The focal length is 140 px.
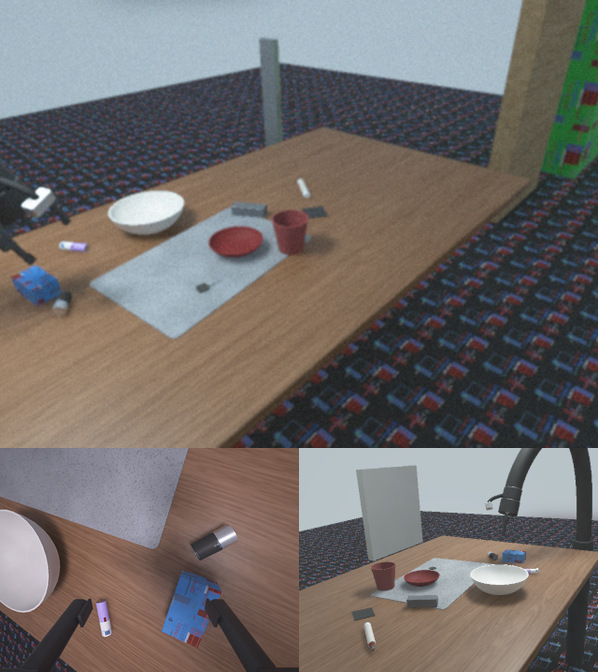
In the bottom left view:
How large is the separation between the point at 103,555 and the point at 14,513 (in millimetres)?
150

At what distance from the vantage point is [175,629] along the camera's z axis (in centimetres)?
19.0

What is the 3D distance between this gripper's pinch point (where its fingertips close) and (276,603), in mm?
181

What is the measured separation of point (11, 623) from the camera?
4.860 feet

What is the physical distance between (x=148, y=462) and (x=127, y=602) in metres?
0.224

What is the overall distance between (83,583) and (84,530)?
10.2 centimetres

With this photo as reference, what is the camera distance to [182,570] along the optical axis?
0.684ft

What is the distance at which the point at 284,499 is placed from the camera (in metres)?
0.163

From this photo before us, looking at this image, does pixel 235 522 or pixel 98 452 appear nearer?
pixel 235 522

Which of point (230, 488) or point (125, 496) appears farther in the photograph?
point (125, 496)

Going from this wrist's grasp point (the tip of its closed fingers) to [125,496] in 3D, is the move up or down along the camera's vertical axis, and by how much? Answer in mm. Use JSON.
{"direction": "up", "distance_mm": 134}

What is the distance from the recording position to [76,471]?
9.38 inches

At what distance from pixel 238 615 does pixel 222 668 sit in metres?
0.093

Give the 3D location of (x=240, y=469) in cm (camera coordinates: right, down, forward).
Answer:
(11.2, -11.1, 17.1)

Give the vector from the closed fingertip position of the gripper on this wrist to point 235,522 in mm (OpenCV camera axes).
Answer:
(112, -84, 71)

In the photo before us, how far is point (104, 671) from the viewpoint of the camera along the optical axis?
0.970ft

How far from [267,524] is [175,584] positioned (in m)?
0.142

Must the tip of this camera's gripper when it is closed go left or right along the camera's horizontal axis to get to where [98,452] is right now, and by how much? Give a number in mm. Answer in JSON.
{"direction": "left", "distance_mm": 79}

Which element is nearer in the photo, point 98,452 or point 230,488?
point 230,488

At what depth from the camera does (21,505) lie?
29.3cm

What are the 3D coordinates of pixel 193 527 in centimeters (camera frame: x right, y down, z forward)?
(6.2, -4.7, 19.8)

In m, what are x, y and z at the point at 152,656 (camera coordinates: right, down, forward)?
(0.005, 0.173, 0.253)

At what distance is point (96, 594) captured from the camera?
10.60 inches

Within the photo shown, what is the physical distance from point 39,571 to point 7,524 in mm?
105

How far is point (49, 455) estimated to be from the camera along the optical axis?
0.819 ft
